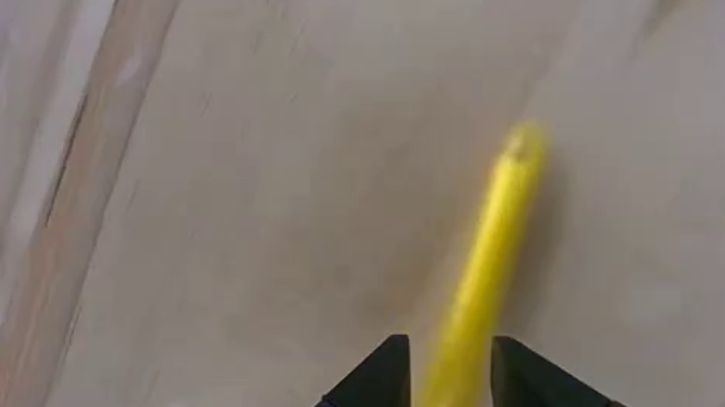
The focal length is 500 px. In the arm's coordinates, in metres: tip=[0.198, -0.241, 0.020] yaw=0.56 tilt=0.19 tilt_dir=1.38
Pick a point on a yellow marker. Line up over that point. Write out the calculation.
Yellow marker: at (478, 272)
Where the gripper would land: (443, 337)
Error right in the image: about 0.008 m
Error up in the image: about 0.017 m
Image right, in the arm's axes = (cos(yaw), sin(yaw)) = (cos(0.56), sin(0.56)) = (0.847, 0.531)
Image up, in the arm's axes = (-sin(yaw), cos(yaw)) = (-0.531, 0.847)
Move = error right * image right + error up * image up = 0.008 * (0.847, 0.531) + 0.017 * (-0.531, 0.847) = (-0.002, 0.019) m
Goal = tip + move = (0.198, -0.241) + (-0.002, 0.019) = (0.196, -0.222) m
Length of the move = sqrt((-0.002)^2 + 0.019^2) = 0.019 m
Already lined up (within 0.02 m)? 0.019 < 0.02, so yes
